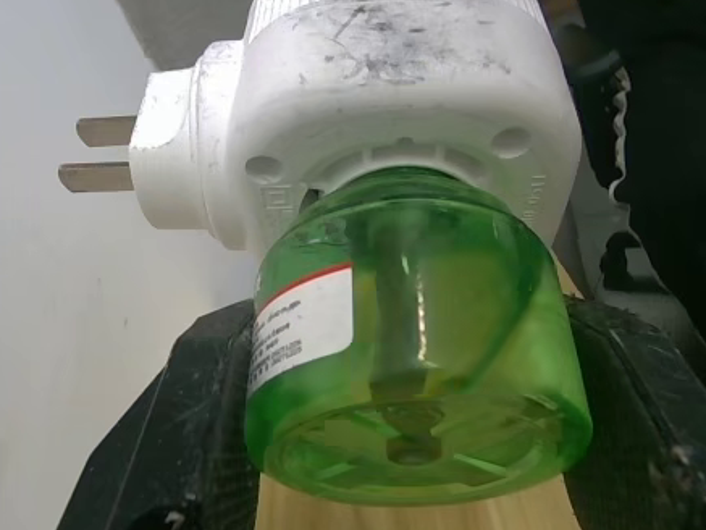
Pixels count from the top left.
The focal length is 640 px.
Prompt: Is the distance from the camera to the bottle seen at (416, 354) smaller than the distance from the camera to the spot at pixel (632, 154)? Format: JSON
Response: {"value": true}

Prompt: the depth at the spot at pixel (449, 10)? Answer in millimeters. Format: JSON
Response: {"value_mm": 96}

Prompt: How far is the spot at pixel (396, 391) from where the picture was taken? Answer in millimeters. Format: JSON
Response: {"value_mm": 63}

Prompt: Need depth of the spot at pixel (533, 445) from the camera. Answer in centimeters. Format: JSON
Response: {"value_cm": 7.4}

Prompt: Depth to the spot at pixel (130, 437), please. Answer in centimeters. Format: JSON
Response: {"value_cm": 6.4}

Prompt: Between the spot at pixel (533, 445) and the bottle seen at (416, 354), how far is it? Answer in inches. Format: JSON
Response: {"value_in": 0.8}

